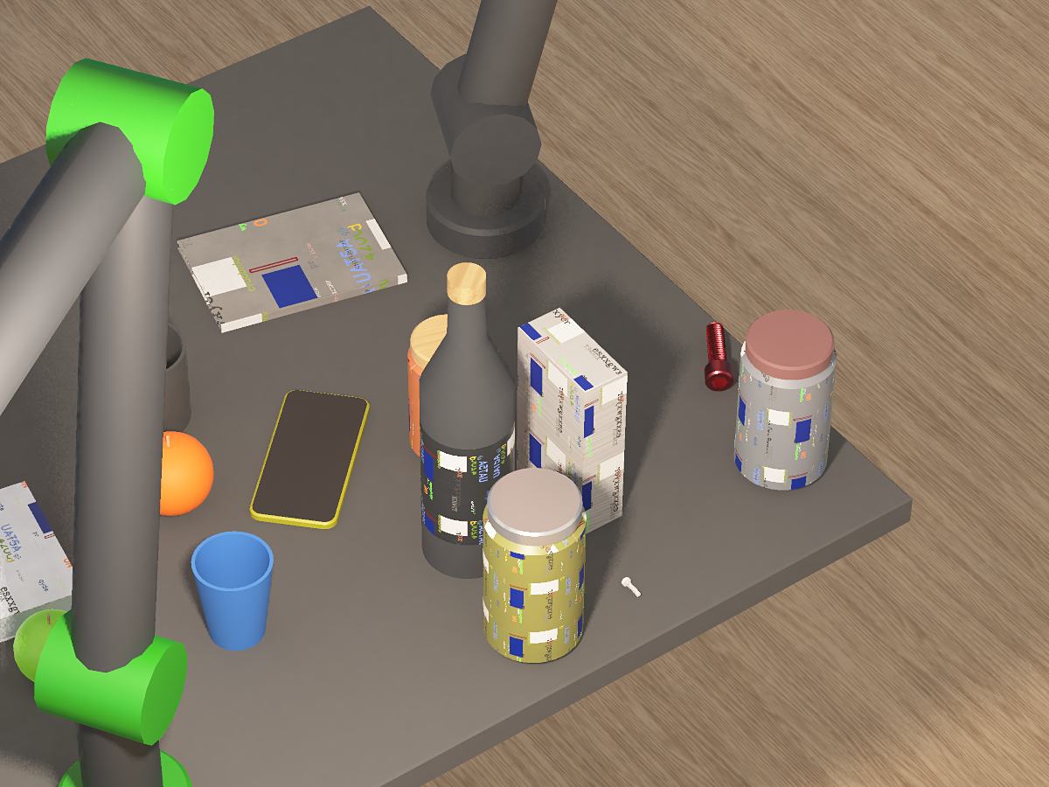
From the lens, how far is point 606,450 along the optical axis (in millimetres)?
2927

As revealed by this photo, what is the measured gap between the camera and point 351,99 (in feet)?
11.11

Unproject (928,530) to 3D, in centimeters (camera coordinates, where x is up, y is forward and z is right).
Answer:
(-16.1, 424.0, 47.7)

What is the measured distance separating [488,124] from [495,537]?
0.48 m

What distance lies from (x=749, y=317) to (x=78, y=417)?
6.828 ft

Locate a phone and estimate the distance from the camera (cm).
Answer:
(309,459), 303.0 cm

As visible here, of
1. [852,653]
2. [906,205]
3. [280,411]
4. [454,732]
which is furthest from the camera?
[906,205]

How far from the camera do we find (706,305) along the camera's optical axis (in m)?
4.52

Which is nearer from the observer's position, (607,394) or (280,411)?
(607,394)

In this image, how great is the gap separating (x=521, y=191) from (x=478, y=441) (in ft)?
1.51

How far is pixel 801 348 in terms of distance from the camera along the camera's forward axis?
2935mm

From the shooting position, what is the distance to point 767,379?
9.622ft

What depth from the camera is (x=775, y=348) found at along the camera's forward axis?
293.4 centimetres

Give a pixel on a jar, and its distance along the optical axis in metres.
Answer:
(785, 400), 2.938 metres

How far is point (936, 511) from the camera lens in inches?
167.84

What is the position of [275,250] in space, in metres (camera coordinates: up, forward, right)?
(0.128, 3.217, -0.223)

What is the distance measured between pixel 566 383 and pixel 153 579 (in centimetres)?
44.9

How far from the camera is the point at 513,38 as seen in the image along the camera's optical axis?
10.106 ft

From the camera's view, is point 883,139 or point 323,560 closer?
point 323,560
